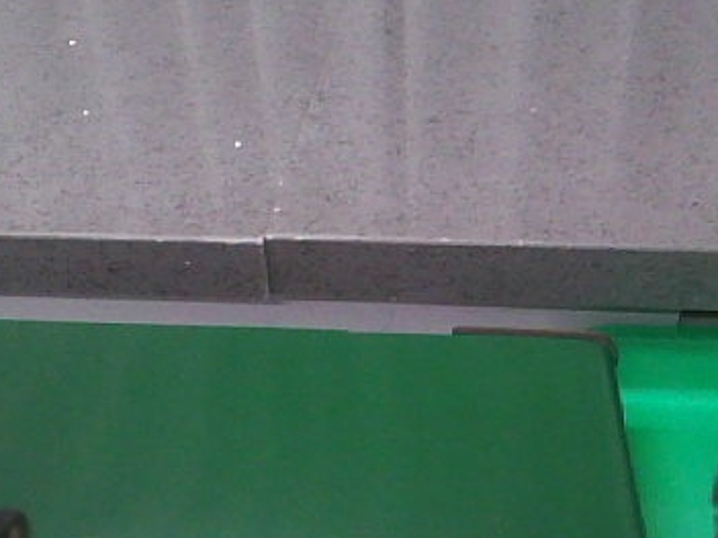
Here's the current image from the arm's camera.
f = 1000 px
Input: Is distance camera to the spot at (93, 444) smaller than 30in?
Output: Yep
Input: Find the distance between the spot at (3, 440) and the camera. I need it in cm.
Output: 44.6cm from the camera.
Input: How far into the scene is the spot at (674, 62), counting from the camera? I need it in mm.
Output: Somewhere near 722mm.
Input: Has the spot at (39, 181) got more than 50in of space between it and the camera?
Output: Nope
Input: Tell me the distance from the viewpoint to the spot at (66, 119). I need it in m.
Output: Estimated at 0.664m.
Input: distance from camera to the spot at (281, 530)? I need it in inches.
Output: Approximately 15.7in.
